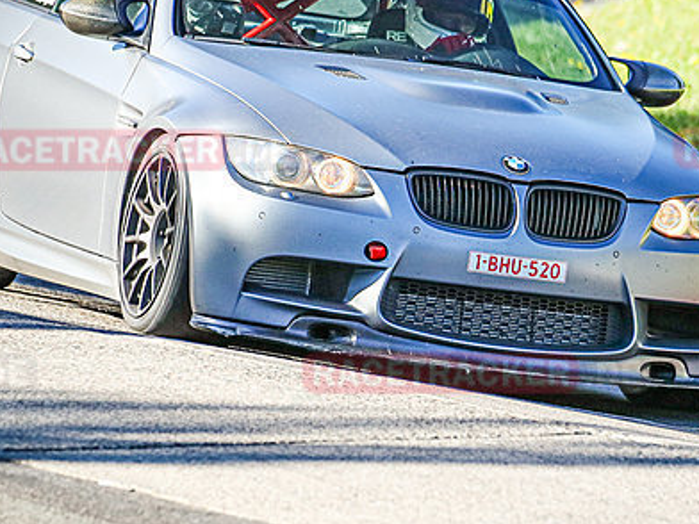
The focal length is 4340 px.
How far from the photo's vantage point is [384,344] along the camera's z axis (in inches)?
561

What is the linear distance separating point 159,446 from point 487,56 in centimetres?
540

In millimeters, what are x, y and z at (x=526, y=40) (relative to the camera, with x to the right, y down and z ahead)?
(695, -870, 16991)

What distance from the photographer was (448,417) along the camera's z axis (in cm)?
1322

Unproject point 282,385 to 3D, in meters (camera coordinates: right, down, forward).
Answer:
(-0.21, 0.39, 13.54)

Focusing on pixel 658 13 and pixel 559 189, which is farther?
pixel 658 13

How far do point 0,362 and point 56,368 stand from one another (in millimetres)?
169

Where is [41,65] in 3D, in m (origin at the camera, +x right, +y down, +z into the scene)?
(-1.19, -0.77, 16.89)

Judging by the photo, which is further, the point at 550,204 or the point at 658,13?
the point at 658,13

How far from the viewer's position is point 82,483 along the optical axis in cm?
1094

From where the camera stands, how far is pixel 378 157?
46.9 ft

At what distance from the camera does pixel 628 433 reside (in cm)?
1356

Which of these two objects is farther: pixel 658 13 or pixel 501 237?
pixel 658 13

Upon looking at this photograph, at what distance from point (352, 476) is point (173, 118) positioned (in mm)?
3477

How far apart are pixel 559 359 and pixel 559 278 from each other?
33 cm

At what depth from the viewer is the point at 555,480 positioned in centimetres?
1197

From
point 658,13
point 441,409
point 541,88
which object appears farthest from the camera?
point 658,13

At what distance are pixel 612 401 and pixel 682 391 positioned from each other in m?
0.58

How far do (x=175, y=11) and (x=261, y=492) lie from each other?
5.23 metres

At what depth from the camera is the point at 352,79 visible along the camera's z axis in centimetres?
1535

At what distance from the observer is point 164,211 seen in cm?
1473

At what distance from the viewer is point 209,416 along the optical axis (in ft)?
41.1

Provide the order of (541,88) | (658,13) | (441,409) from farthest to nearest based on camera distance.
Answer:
(658,13) > (541,88) > (441,409)
